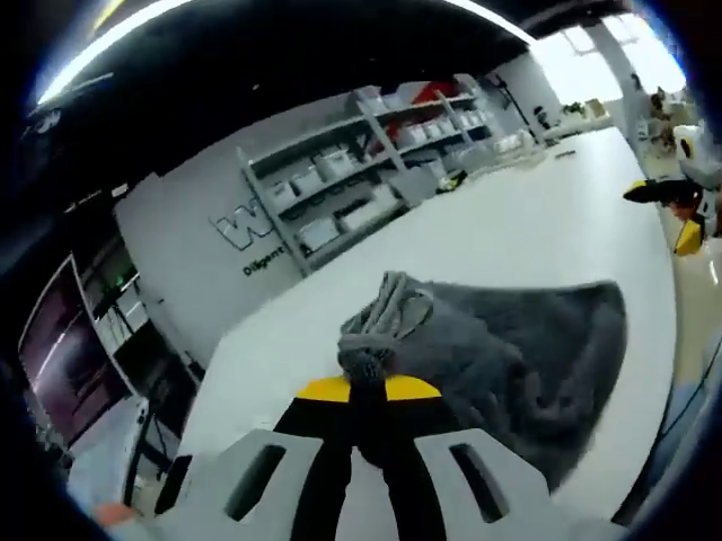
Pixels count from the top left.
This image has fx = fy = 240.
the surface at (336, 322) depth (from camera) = 48.3 centimetres.
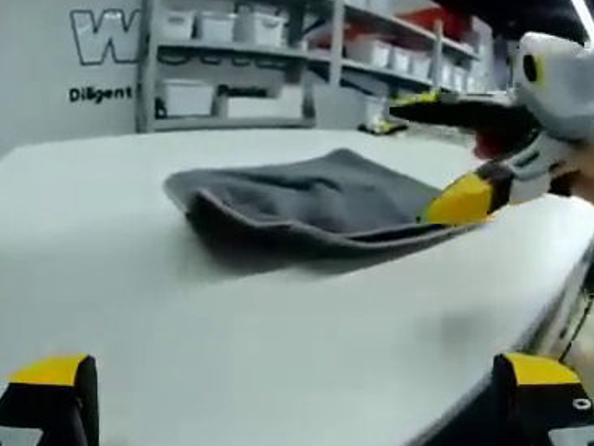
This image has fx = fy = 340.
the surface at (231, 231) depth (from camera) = 33.9 centimetres.
